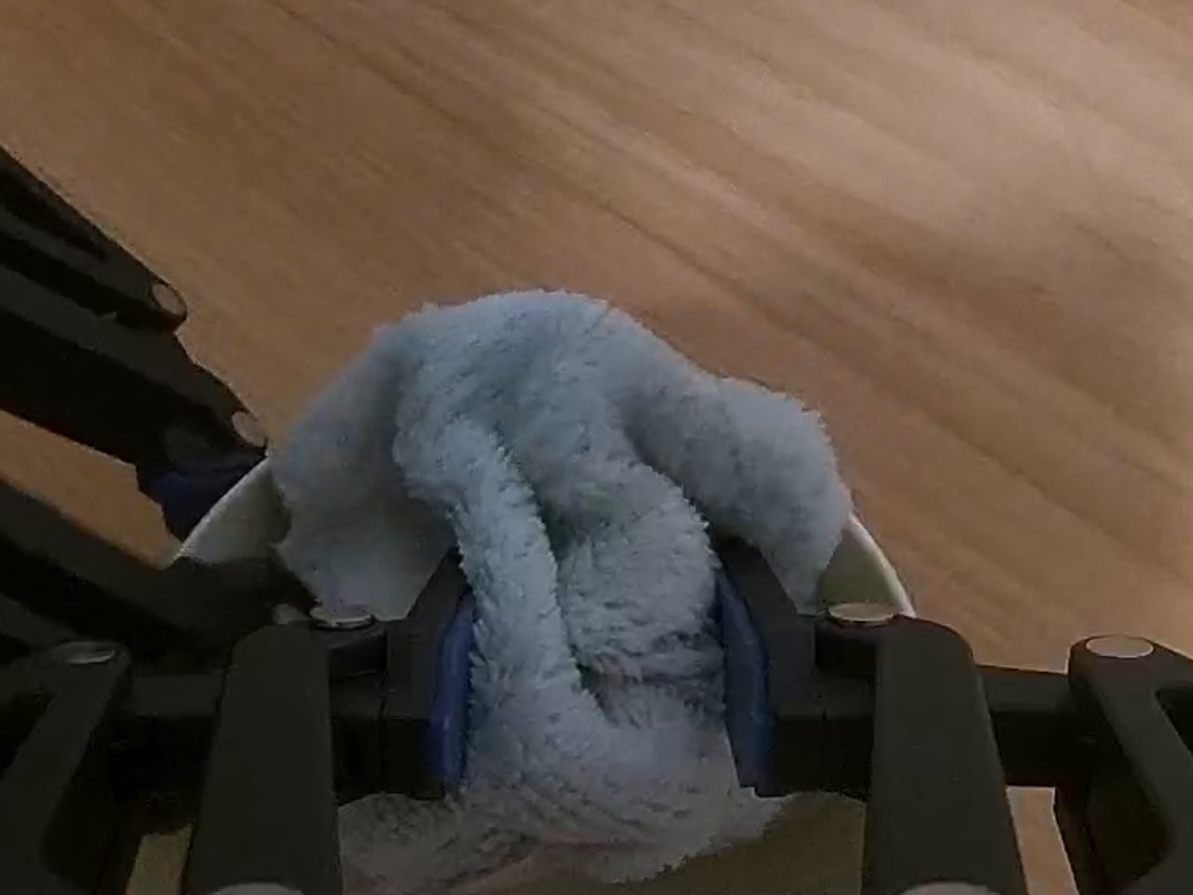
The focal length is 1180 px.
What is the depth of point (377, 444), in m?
0.144
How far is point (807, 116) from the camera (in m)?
0.270
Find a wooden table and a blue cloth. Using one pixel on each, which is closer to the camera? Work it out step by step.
Wooden table: at (937, 30), depth ≈ 27.8 cm
Blue cloth: at (588, 474), depth ≈ 13.0 cm
Compare the depths: 13.0 < 27.8
Answer: blue cloth
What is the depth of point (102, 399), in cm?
16.5
